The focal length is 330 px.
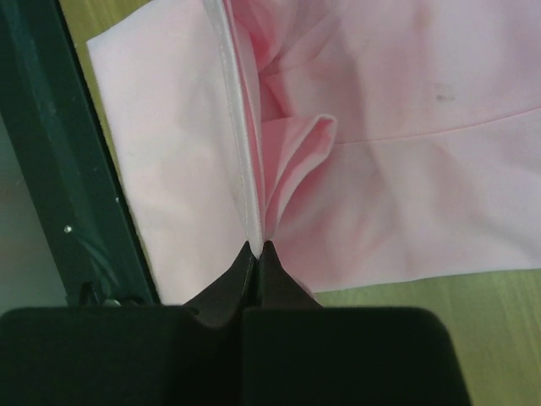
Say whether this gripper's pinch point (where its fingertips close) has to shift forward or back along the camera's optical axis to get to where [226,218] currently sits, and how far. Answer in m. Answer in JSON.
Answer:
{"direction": "forward", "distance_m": 0.099}

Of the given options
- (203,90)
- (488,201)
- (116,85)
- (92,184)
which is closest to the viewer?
(488,201)

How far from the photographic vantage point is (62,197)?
340 mm

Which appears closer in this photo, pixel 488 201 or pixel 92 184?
pixel 488 201

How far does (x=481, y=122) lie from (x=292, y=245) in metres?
0.134

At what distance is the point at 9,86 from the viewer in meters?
0.339

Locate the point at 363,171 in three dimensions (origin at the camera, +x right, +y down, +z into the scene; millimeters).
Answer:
(57, -21, 210)

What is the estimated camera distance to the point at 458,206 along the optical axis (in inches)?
7.68

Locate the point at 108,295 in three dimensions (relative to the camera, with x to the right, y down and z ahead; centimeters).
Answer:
(-17.0, 9.4, 34.1)

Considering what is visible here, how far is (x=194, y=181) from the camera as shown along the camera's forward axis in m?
0.254

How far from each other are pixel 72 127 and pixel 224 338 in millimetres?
342

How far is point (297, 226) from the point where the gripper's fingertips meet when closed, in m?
0.083

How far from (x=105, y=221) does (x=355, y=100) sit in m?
0.259

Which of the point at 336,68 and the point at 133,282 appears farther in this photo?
the point at 133,282

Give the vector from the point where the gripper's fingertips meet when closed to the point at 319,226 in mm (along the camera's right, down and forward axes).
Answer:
(38, -5, 78)

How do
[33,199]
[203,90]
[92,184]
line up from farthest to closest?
[33,199] → [92,184] → [203,90]

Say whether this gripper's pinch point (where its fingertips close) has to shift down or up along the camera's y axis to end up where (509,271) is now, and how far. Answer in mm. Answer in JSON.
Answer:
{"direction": "down", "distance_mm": 20}

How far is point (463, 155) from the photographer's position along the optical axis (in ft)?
0.599

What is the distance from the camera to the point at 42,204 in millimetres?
354

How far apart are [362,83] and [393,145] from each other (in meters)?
0.042

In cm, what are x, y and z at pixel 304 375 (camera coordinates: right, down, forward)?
(0.3, 1.5, 2.9)

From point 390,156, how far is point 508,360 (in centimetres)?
14.5

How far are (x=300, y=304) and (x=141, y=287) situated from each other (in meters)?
0.283

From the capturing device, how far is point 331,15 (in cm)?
19.3

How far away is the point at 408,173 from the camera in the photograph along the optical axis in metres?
0.201

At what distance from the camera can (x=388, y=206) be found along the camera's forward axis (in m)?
0.212

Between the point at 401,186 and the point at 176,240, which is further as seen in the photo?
the point at 176,240
